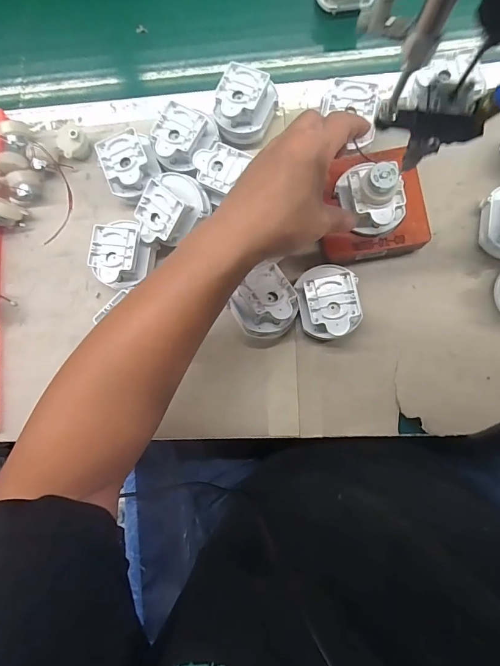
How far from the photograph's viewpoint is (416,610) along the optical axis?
217mm

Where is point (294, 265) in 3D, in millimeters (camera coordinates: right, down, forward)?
(47, -71, 390)

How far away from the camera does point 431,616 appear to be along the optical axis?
212 mm

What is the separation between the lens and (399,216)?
0.35m

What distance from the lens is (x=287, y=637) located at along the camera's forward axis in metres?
0.21

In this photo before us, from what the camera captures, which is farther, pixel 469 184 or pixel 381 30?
pixel 469 184

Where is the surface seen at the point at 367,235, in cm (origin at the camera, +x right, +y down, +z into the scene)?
(11.3, -9.4, 35.4)

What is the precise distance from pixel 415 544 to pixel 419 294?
226mm

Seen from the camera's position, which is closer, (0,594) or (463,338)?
(0,594)

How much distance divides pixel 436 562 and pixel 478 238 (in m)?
0.29

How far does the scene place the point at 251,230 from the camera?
0.25 m

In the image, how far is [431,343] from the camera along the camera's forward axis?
1.203 feet

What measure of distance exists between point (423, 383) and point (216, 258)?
0.25m

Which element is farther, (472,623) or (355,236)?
(355,236)

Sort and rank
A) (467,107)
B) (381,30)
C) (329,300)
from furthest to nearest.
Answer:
(329,300), (467,107), (381,30)

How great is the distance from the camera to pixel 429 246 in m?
0.38

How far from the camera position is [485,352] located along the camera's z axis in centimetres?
36.0

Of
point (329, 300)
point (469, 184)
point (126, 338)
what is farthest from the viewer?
point (469, 184)

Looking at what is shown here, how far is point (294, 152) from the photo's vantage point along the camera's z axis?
0.828 feet

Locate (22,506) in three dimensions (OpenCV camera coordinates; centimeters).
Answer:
(-13.8, 10.6, 22.7)

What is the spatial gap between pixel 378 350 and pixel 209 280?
20.6 centimetres

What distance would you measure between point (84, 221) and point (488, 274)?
43.4cm

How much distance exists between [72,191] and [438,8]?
38.8 centimetres
